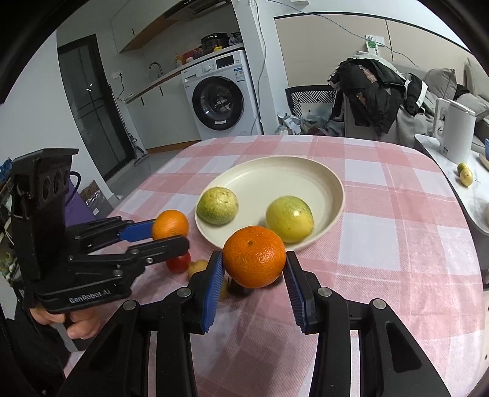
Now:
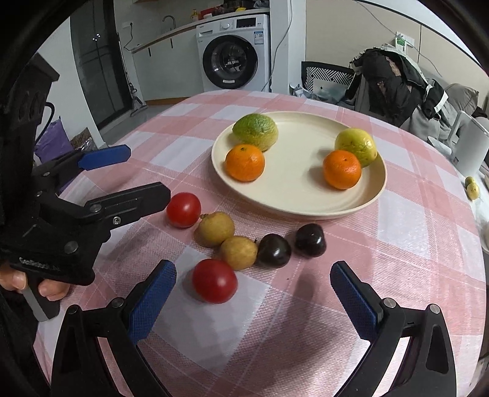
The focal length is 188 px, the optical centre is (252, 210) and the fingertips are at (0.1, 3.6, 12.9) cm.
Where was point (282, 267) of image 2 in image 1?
[249, 296]
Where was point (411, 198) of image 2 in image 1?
[380, 214]
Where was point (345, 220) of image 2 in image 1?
[306, 251]
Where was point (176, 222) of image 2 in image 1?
[174, 269]
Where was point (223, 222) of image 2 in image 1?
[202, 267]
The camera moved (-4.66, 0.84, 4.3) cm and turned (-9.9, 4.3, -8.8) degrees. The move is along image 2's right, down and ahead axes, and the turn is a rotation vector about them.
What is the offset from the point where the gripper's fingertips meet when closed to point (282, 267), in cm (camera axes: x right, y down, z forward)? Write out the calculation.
Same point in image 1: (249, 296)
Lens distortion: small
Without the rotation = (249, 296) rotated by (9.9, -4.3, 8.8) degrees = (225, 257)
Disparity in x = 225 - 282 = -57 px
Pixels from centre = 225 - 252 = -27 px
Depth = (focal length * move right - pixels from centre * move ahead) / disparity = (188 * (-4.66) - (-27) * 4.3) / (-57) = (-876.08 - (-116.1)) / (-57) = -759.98 / (-57) = 13.3 cm
Right of the camera ~ 2.2 cm
Down from the camera ~ 4.2 cm
Offset = (right, down, depth) - fingertips = (2.2, 4.2, 13.3) - (0.1, 3.6, 12.9) = (2.1, 0.6, 0.4) cm
If I closed now, would that point be between the fingertips? maybe
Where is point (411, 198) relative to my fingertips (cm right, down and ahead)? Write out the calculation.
Same point in image 1: (380, 214)
Lens distortion: too large to triangulate
Estimated depth ~ 16.9 cm
Right of the camera ~ 19.6 cm
Down from the camera ~ -1.6 cm
Offset = (right, down, depth) - fingertips = (19.6, -1.6, 16.9) - (0.1, 3.6, 12.9) = (19.5, -5.2, 4.0) cm
If I closed now, would that point be between the fingertips? no
